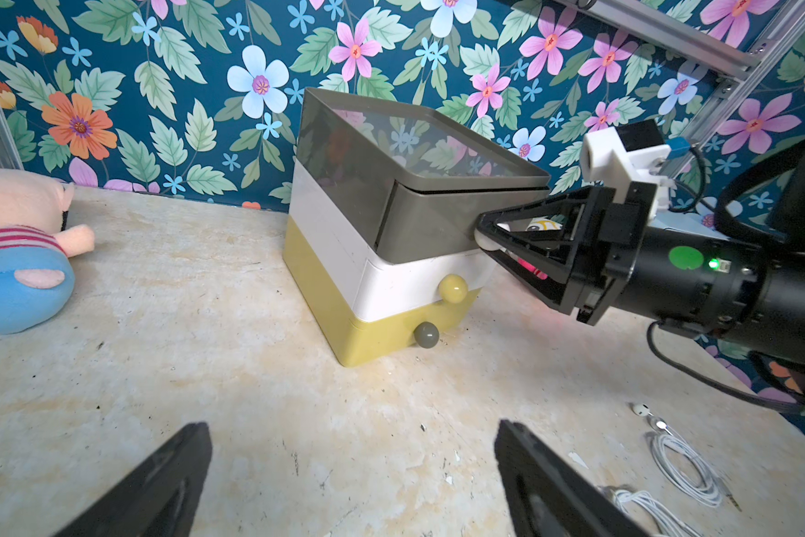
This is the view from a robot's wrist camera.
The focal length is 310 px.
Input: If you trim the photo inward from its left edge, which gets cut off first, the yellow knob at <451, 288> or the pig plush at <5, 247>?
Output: The pig plush.
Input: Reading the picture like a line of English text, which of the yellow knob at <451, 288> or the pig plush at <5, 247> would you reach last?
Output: The yellow knob.
